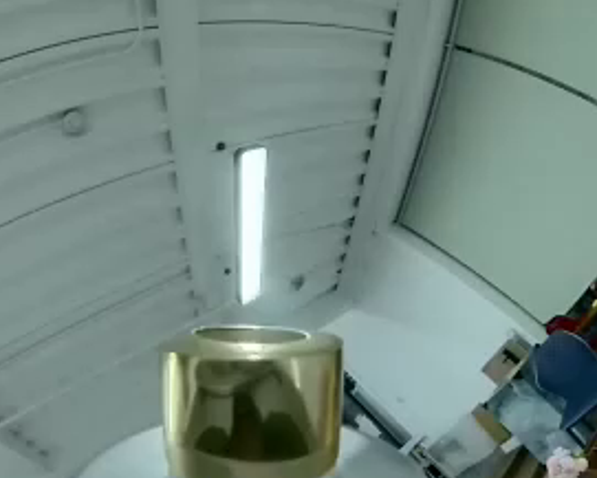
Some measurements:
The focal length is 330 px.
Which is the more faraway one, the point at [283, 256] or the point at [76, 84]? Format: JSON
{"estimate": "point at [283, 256]"}
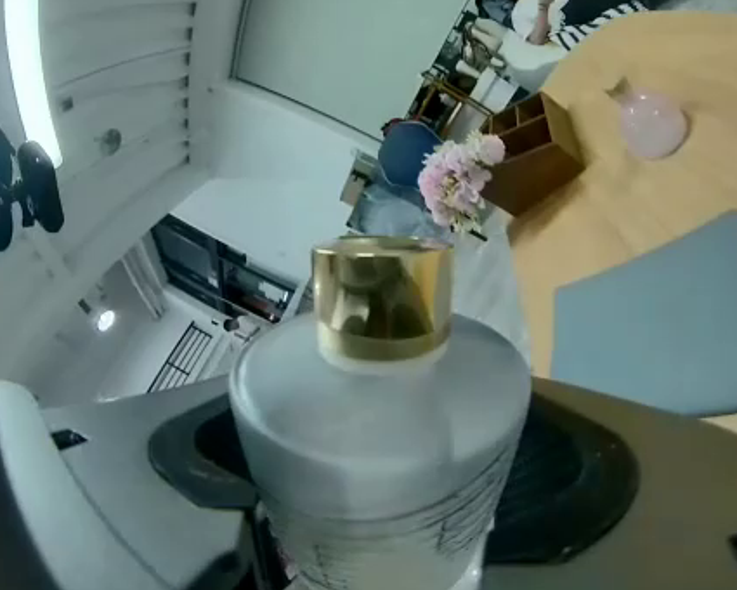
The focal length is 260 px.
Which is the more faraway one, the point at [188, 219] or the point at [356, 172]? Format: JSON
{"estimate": "point at [188, 219]"}
